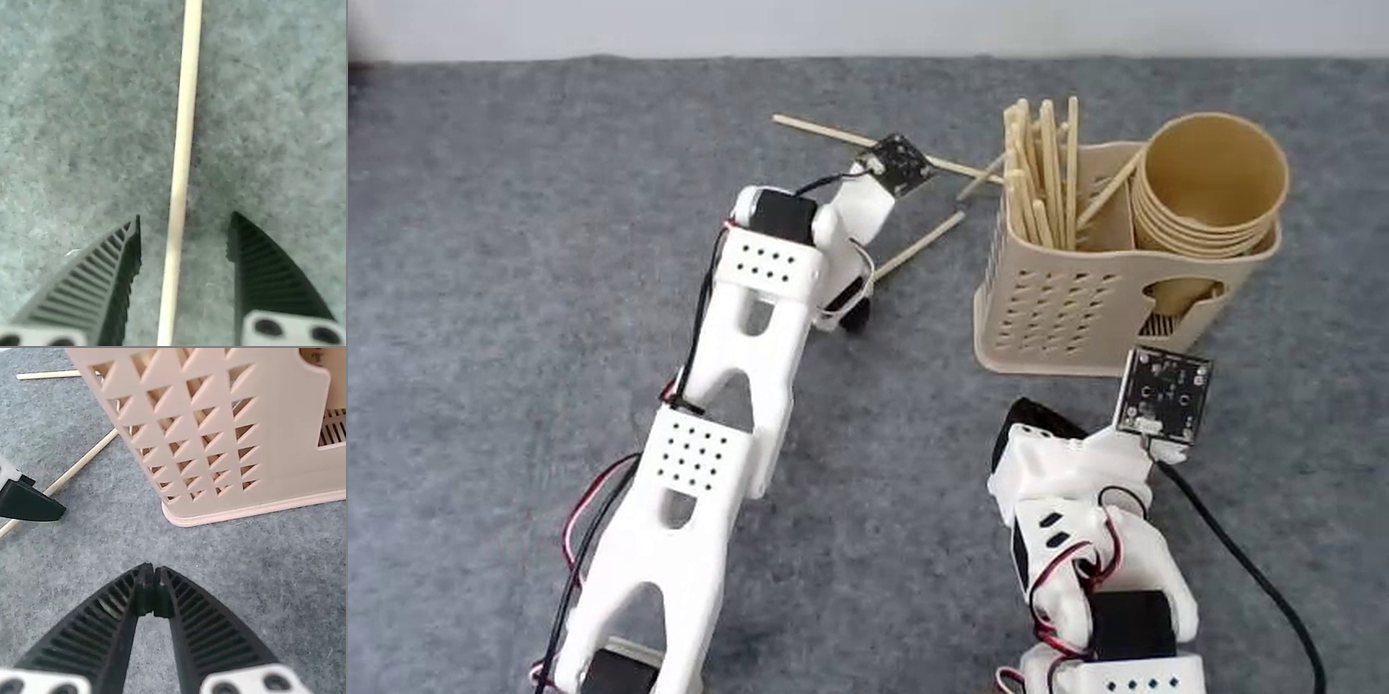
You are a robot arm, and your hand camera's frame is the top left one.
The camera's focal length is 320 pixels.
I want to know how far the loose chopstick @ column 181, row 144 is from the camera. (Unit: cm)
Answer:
About 12.7cm
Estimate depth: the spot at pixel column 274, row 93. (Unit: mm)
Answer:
About 121mm
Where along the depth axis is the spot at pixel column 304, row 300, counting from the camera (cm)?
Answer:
About 8.4cm
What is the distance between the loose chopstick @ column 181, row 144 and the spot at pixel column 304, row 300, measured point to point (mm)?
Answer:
About 69mm
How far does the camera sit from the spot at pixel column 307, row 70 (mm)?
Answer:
About 119mm
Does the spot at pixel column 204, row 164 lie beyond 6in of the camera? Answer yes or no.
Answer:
No
